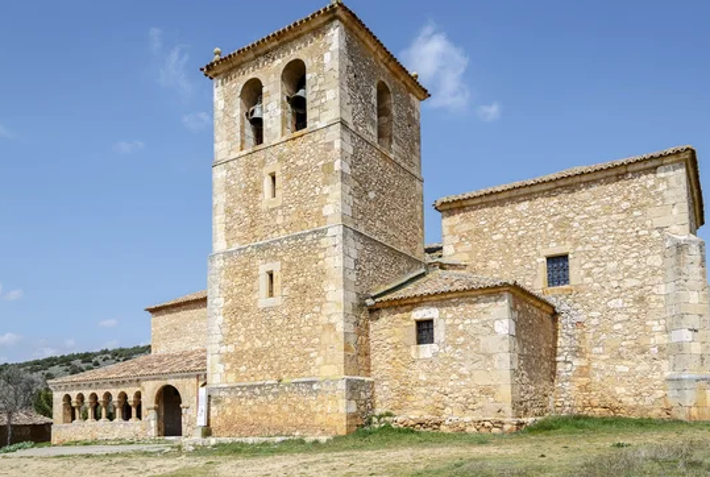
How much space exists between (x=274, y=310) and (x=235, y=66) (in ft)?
22.8

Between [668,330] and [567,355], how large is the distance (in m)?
2.41

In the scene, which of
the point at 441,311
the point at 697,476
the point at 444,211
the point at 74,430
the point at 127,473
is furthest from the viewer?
the point at 74,430

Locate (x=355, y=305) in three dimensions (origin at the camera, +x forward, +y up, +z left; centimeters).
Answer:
(1576, -153, 0)

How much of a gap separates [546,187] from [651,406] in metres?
5.70

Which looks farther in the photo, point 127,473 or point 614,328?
point 614,328

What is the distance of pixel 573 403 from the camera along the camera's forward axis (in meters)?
16.2

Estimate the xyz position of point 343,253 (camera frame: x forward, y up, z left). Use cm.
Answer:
(1560, -34, 27)

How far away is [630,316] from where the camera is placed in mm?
15703

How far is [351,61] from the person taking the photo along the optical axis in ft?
55.6

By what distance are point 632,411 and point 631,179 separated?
537 centimetres

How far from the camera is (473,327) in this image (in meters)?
14.7

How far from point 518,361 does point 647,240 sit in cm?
438

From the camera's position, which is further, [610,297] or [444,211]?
[444,211]

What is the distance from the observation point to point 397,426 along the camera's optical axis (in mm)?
15326

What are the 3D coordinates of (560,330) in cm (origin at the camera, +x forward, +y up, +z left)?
(1660, -223, -500)

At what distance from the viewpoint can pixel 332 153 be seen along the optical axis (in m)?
16.2

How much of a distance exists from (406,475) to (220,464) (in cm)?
442

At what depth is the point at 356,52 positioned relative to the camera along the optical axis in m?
17.3

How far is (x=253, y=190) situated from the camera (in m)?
17.7

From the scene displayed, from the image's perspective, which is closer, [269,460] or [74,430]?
[269,460]

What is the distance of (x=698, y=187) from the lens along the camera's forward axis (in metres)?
17.4

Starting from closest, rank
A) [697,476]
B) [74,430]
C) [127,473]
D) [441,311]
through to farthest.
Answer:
[697,476] < [127,473] < [441,311] < [74,430]
